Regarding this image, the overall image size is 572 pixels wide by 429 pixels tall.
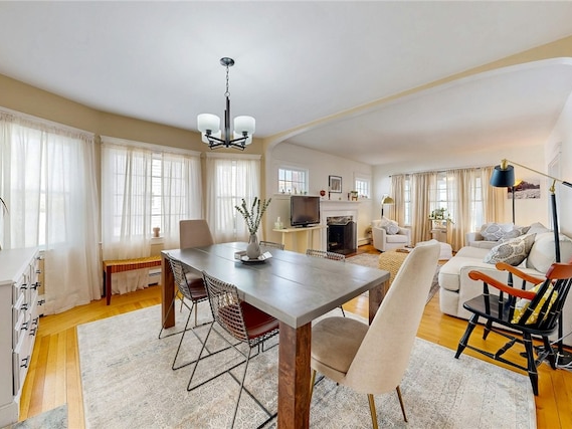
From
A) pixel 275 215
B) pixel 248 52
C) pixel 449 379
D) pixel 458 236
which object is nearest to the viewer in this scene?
pixel 449 379

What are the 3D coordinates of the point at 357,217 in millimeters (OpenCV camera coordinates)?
(2110, 88, 6951)

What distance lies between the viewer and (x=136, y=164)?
139 inches

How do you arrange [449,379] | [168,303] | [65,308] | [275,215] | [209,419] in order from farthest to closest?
[275,215] → [65,308] → [168,303] → [449,379] → [209,419]

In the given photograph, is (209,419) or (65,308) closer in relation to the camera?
(209,419)

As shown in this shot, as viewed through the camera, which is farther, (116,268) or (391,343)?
(116,268)

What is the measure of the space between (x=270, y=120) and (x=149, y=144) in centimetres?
187

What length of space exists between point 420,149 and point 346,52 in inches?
174

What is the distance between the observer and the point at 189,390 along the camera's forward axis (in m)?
1.59

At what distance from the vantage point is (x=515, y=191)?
5.31 metres

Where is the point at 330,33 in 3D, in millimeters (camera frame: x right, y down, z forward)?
(337, -1368, 1789)

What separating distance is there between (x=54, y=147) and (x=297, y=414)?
3660mm

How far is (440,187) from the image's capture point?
6476 mm

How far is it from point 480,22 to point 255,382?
2.98 m

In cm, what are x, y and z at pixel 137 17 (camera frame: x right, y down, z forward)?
(-102, -136, 165)

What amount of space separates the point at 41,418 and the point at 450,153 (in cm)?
768

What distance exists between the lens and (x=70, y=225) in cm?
296

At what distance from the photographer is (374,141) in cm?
499

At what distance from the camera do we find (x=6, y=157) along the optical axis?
2429mm

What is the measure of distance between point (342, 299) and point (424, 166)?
22.2ft

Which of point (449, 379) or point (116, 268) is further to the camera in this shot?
point (116, 268)

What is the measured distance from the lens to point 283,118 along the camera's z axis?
3.55m

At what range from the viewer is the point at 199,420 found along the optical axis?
54.1 inches
